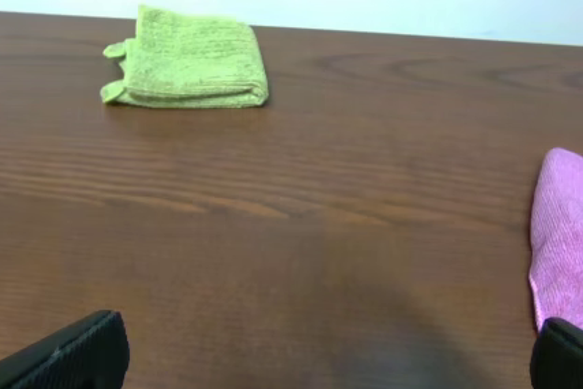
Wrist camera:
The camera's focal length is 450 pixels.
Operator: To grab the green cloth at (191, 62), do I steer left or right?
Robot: The green cloth? left.
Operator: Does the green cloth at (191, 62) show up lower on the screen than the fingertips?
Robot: No.
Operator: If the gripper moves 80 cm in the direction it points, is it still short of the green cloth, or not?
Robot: no
